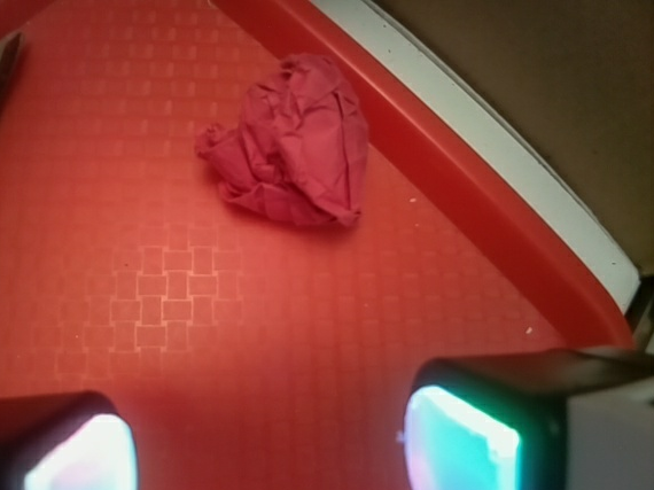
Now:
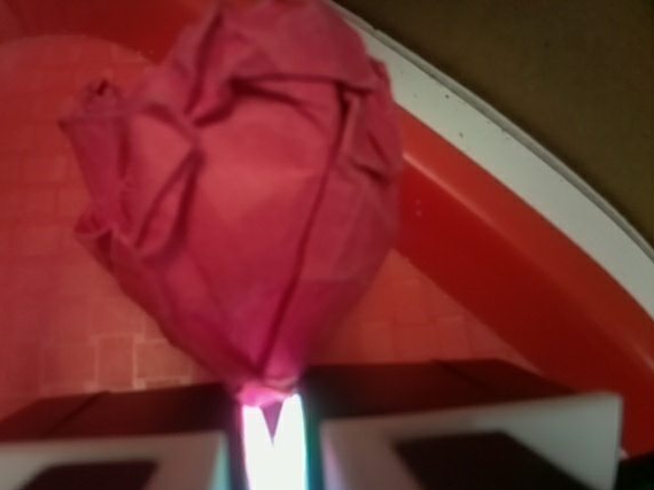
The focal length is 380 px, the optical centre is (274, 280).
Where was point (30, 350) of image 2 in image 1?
[136, 143]
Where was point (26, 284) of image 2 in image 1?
[133, 111]
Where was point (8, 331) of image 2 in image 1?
[124, 133]
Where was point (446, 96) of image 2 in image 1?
[384, 27]
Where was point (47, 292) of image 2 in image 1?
[145, 116]
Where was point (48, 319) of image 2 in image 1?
[146, 129]
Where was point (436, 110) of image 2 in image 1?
[376, 35]
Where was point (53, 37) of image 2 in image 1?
out of view
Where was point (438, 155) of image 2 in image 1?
[354, 52]
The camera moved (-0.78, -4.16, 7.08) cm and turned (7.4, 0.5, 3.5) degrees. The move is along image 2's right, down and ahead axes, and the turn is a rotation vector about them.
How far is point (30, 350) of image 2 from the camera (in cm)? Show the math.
In image 1: (136, 143)
Lens distortion: too large to triangulate
Depth: about 6.8 cm
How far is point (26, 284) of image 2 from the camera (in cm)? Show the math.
In image 1: (133, 111)
Lens distortion: too large to triangulate
Depth: about 7.2 cm
